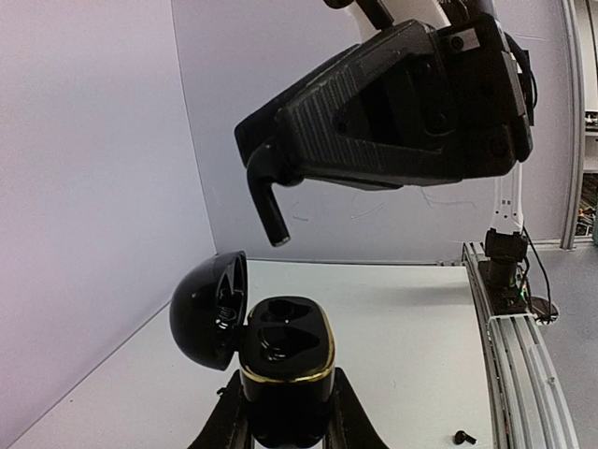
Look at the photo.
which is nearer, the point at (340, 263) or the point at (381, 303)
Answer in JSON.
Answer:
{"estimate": "point at (381, 303)"}
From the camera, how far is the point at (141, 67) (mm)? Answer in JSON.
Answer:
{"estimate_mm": 670}
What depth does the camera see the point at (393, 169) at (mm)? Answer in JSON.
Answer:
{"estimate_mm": 94}
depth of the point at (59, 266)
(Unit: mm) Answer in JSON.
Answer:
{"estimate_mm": 491}
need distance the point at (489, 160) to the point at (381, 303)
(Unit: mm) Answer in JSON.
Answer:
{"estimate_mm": 573}
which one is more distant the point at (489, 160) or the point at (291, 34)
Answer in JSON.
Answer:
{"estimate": "point at (291, 34)"}
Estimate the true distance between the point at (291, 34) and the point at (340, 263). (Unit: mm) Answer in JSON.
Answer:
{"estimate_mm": 621}
